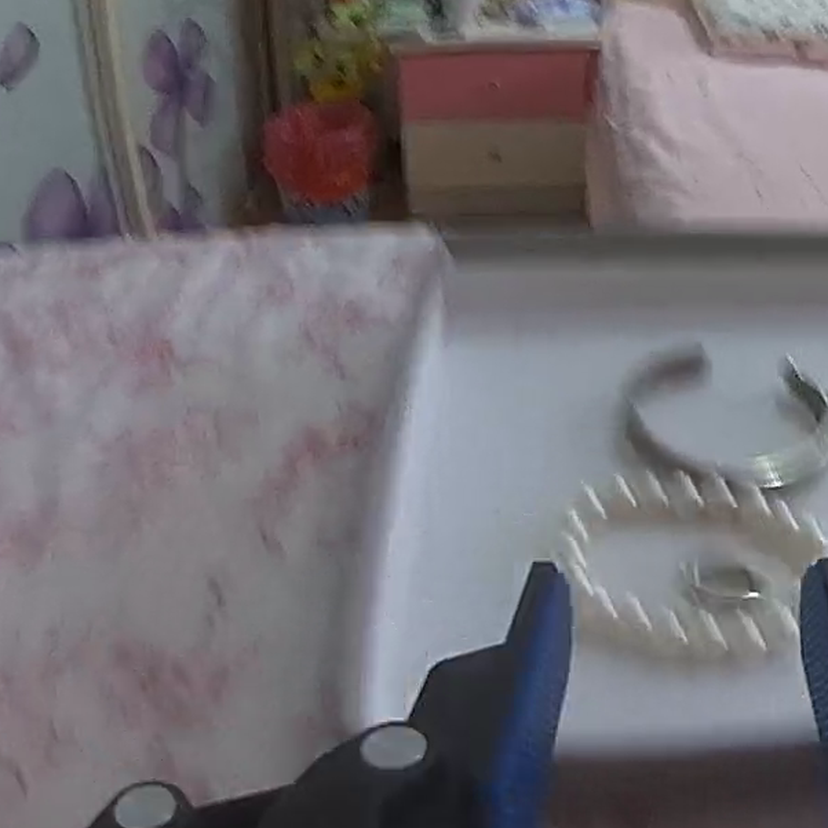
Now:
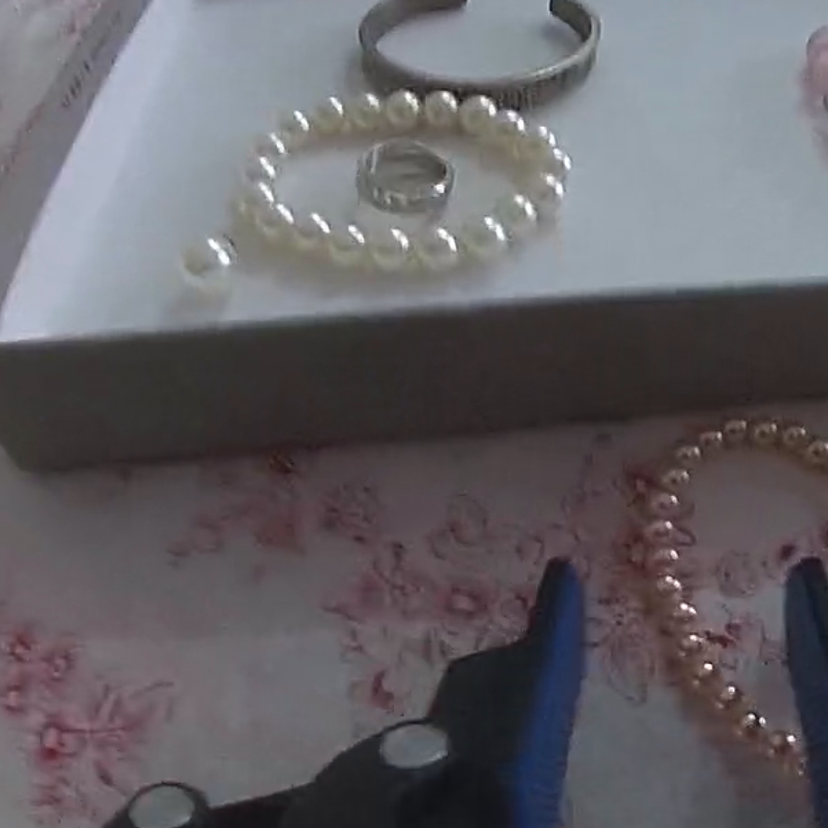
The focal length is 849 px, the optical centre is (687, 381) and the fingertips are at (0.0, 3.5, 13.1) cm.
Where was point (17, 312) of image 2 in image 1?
[377, 684]
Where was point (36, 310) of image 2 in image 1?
[382, 678]
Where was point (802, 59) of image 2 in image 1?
out of view
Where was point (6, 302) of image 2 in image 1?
[371, 679]
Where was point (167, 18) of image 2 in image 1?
[431, 367]
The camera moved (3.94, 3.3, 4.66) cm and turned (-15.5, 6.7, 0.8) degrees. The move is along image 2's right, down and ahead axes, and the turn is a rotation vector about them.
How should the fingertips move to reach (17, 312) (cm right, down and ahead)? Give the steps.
In image 1: (377, 684)
Lens distortion: too large to triangulate
Depth: about 12.2 cm
Right of the camera: about -12.6 cm
Down from the camera: about -1.3 cm
From the fingertips = (right, down, depth) - fingertips = (-12.6, -1.3, 12.2) - (0.0, 3.5, 13.1) = (-12.6, -4.8, -0.9) cm
Between the fingers? no
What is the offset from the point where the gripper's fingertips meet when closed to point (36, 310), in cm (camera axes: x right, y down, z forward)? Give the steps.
In image 1: (382, 678)
Lens distortion: too large to triangulate
Depth: about 12.9 cm
Right of the camera: about -12.7 cm
Down from the camera: about -1.4 cm
From the fingertips = (right, down, depth) - fingertips = (-12.7, -1.4, 12.9) - (0.0, 3.5, 13.1) = (-12.7, -4.9, -0.2) cm
Between the fingers? no
